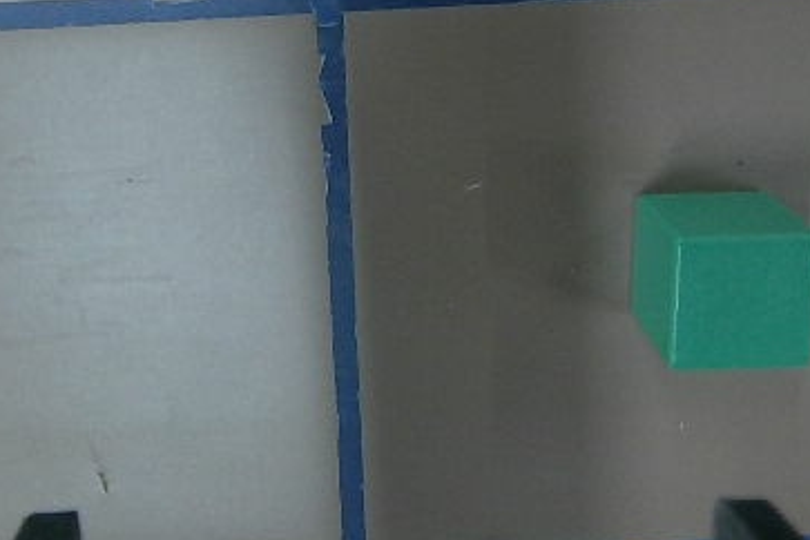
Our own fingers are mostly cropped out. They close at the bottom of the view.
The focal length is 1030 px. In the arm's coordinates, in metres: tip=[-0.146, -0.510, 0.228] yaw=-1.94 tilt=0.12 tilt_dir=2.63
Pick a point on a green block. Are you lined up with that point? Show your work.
Green block: pixel (721, 264)
Spot straight below the gripper: (355, 167)
Error right in the picture ≈ 0.121 m
Error up in the picture ≈ -0.025 m
Picture right, in the arm's axes = (cos(yaw), sin(yaw)) = (cos(-1.94), sin(-1.94)) = (-0.361, -0.933)
Picture up, in the arm's axes = (-sin(yaw), cos(yaw)) = (0.933, -0.361)
Move = error right · picture right + error up · picture up = 0.121 · (-0.361, -0.933) + (-0.025) · (0.933, -0.361) = (-0.067, -0.104) m
Target = tip + move = (-0.146, -0.510) + (-0.067, -0.104) = (-0.213, -0.614) m
Length of the move = √((-0.067)² + (-0.104)²) = 0.124 m
Lined up (within 0.02 m)? 0.124 ≥ 0.02, so no
